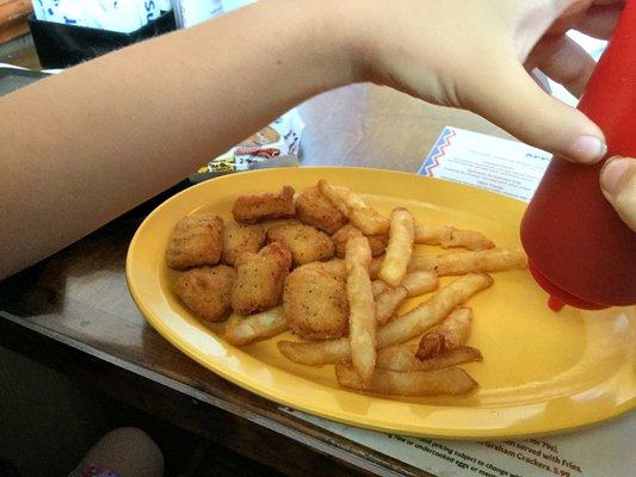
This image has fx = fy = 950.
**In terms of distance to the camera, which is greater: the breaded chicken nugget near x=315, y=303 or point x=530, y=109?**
The breaded chicken nugget near x=315, y=303

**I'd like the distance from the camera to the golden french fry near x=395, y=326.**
16.5 in

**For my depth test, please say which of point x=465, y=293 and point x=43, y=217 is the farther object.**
Point x=465, y=293

